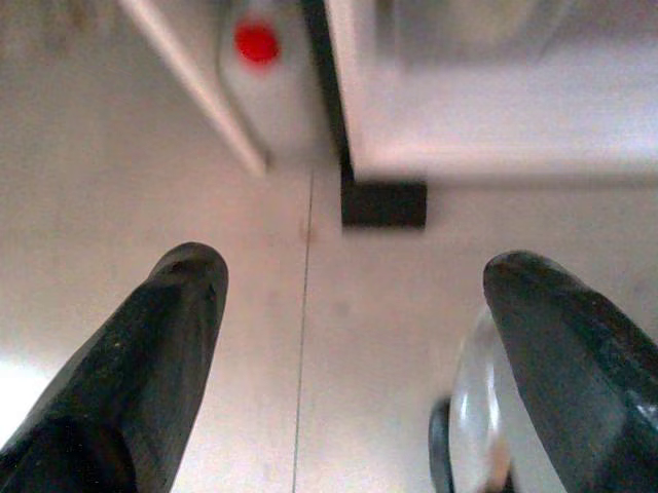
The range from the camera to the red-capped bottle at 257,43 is 15.2 in.
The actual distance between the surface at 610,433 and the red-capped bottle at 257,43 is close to 15.9 in.
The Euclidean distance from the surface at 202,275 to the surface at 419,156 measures 17.9 in.
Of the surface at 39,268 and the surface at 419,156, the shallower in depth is the surface at 419,156.
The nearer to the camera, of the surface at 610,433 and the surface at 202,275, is the surface at 610,433.
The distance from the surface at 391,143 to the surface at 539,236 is 9.1 in.
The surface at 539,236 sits 21.5 in from the camera.
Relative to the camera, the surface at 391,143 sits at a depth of 19.9 in.
